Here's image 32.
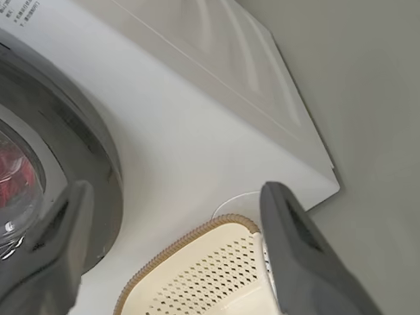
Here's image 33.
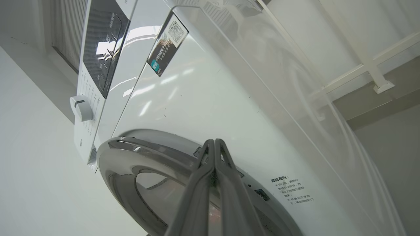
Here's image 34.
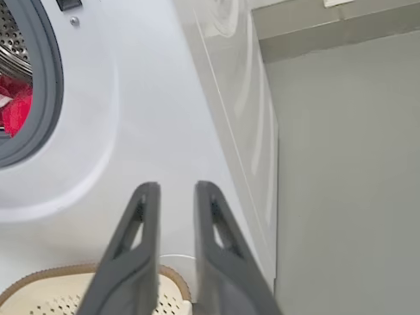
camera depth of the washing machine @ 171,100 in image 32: 44.6 cm
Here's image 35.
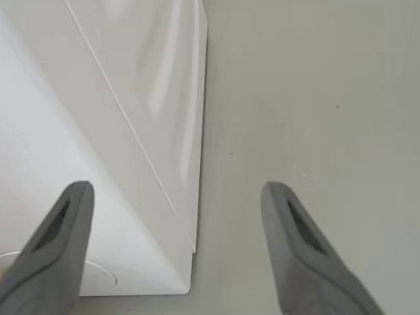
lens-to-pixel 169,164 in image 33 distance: 15.9 cm
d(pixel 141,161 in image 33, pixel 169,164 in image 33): 4.1 cm
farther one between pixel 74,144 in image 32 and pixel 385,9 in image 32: pixel 385,9 in image 32
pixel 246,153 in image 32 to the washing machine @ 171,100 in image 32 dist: 12.3 cm
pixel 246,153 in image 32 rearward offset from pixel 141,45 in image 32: 11.7 cm
